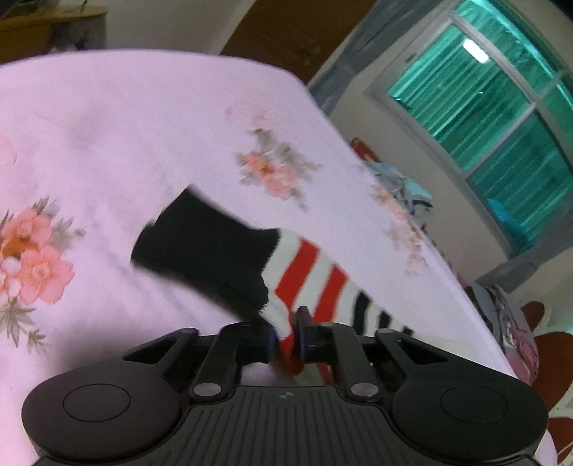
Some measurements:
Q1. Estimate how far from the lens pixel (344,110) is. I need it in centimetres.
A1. 153.6 cm

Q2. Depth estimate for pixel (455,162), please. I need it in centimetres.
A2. 145.2 cm

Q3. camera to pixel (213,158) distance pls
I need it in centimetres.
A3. 19.4 cm

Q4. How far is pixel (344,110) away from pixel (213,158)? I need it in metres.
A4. 1.630 m

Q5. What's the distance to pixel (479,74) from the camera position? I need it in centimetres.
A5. 114.8 cm

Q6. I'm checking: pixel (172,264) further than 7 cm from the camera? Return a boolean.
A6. true

